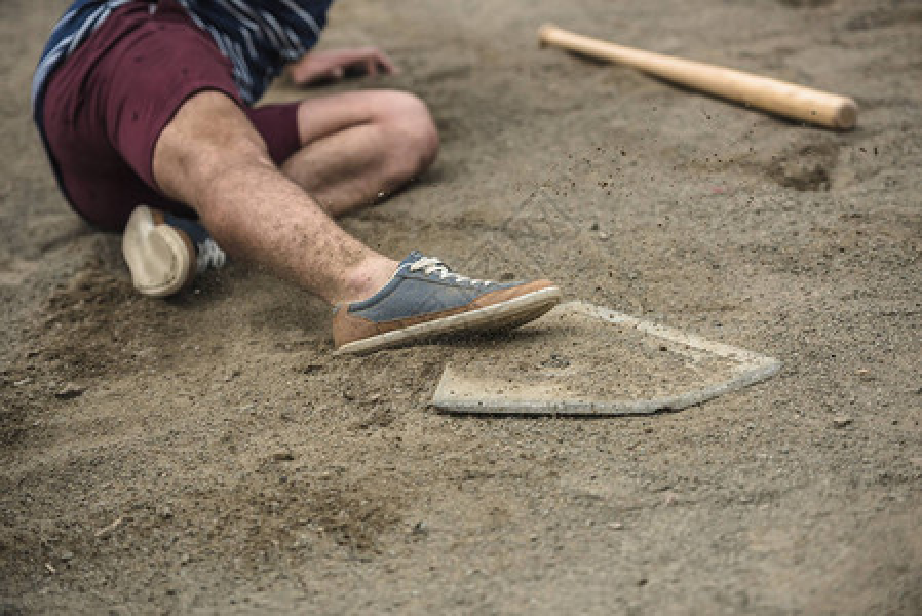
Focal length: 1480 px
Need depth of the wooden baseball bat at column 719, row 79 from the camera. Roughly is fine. 114 inches.
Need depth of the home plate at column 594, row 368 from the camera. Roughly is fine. 79 inches.
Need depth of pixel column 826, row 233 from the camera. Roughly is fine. 92 inches.
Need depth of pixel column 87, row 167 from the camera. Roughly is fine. 99 inches.
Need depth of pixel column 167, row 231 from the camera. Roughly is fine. 94 inches.
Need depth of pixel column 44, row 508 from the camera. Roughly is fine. 75 inches.
